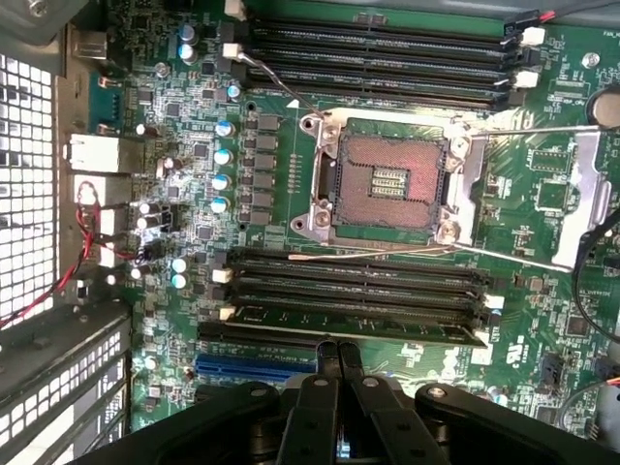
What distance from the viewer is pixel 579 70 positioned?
7.87 inches

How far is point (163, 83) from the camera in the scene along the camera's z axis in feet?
0.684

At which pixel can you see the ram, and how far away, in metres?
[354, 323], 0.210 metres

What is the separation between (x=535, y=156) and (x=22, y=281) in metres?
0.261

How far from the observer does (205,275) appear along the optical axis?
0.223 meters

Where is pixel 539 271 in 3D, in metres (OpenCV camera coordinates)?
(0.131, 0.020, 0.216)

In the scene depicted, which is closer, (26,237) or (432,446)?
(432,446)

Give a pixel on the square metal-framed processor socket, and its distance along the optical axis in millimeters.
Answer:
[387, 178], 211 millimeters

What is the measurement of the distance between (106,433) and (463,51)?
0.287 m

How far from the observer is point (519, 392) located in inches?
8.95

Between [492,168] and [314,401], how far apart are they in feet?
0.562

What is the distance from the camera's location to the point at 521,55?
188 millimetres

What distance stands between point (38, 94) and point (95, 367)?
132 millimetres

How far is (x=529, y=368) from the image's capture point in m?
0.225

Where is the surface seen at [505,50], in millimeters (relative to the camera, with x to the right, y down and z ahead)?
(102, -97, 196)

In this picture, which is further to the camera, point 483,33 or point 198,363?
point 198,363

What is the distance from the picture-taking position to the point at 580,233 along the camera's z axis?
0.155 metres

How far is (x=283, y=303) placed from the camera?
0.220 m

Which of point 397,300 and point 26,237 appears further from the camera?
point 397,300
